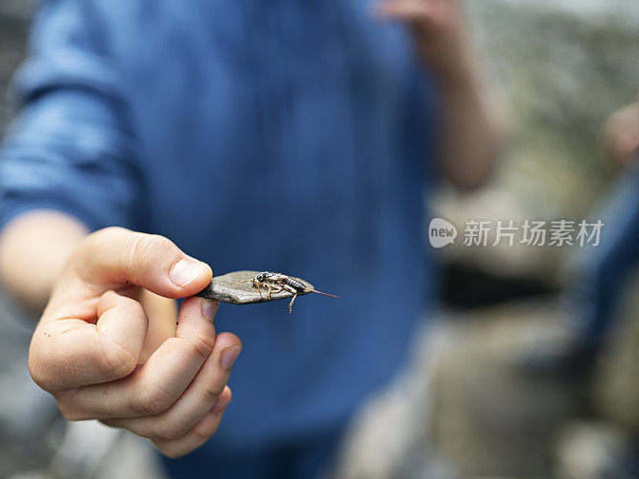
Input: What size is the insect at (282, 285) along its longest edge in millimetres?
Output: about 38 millimetres
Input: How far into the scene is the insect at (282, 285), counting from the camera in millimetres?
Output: about 207 millimetres
